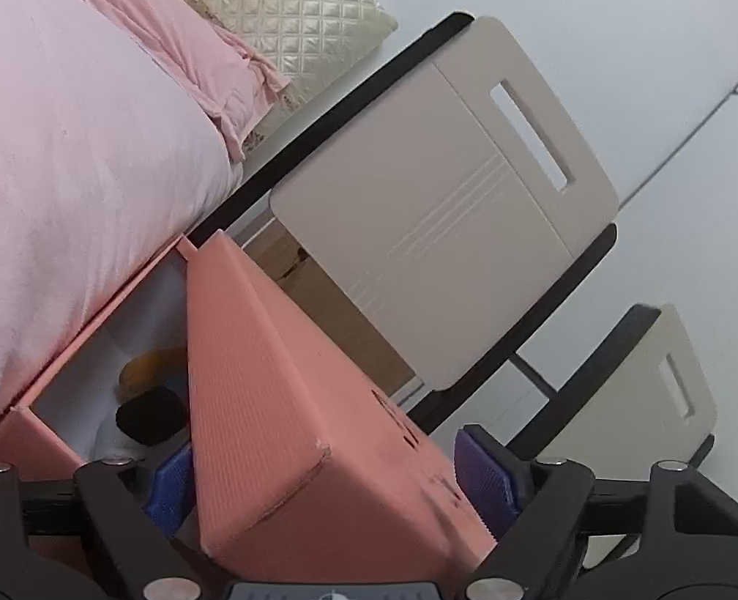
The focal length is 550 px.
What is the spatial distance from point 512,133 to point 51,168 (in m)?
0.53

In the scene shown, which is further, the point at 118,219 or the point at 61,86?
the point at 118,219

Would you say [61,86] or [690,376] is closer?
[61,86]

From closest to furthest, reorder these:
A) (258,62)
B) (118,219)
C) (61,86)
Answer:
(61,86), (118,219), (258,62)

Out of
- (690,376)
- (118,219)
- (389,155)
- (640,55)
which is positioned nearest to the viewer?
(118,219)

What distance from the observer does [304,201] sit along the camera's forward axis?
0.53 meters

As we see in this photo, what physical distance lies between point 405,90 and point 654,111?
1395 mm

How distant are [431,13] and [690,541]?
58.70 inches

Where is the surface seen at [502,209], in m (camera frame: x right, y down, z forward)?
(0.149, -0.100, 0.591)

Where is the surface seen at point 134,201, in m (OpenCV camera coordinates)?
(-0.114, -0.048, 0.249)

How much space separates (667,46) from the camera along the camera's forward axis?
58.68 inches

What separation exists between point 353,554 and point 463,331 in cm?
50.4

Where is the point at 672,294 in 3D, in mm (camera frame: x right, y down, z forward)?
(730, -15, 1173)

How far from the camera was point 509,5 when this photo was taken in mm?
1361

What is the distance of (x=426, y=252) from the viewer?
576mm

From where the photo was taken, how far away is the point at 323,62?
4.008 ft

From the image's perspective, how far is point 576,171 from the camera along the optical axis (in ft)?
2.00

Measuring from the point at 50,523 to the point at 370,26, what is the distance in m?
1.36

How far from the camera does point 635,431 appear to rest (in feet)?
2.32

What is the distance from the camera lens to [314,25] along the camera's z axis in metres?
1.19

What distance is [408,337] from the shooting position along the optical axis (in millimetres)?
587

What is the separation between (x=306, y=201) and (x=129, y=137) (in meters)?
0.28

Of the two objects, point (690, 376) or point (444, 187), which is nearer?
point (444, 187)
